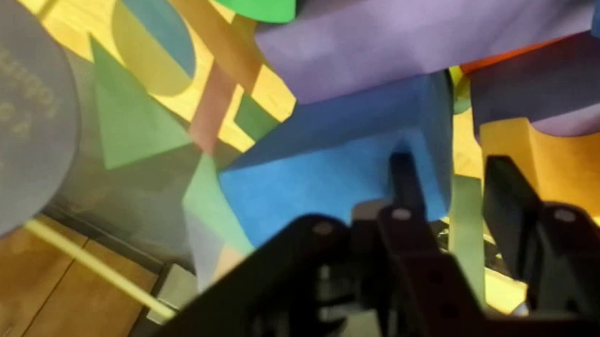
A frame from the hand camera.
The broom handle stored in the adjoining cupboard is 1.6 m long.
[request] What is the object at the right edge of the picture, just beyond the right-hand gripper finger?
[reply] A yellow-orange block
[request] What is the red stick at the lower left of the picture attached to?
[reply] The stick is yellow, and it meets a grey rounded shape.
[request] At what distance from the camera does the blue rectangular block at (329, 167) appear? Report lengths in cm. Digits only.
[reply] 16.5
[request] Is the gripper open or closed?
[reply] The gripper appears to be open.
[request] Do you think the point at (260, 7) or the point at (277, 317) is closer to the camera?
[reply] point at (277, 317)
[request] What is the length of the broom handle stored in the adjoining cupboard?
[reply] The broom handle is 1.6 m long.
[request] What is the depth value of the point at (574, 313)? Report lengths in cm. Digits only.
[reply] 9.7
